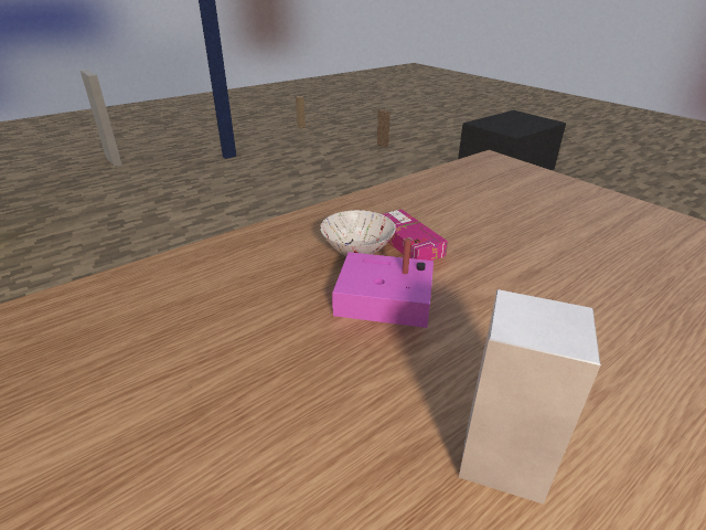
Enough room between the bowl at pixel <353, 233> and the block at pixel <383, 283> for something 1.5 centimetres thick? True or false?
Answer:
false
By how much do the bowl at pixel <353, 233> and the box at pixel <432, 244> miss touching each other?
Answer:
around 0.9 centimetres
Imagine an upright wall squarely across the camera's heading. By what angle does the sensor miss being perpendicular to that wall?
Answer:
around 57°
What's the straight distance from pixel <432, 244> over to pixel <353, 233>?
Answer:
around 12.7 centimetres
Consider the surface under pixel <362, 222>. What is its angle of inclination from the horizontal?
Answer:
around 54°
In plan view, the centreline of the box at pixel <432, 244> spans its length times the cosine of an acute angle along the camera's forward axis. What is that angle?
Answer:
around 29°
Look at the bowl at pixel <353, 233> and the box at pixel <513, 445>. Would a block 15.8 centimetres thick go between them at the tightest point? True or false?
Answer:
true
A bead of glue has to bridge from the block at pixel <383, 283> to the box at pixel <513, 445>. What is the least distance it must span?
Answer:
around 13.7 centimetres
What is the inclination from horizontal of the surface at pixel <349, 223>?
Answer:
around 54°
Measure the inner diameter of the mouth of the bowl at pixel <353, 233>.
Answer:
around 10.7 centimetres
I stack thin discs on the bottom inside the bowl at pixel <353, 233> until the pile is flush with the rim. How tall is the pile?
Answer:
around 3.8 centimetres
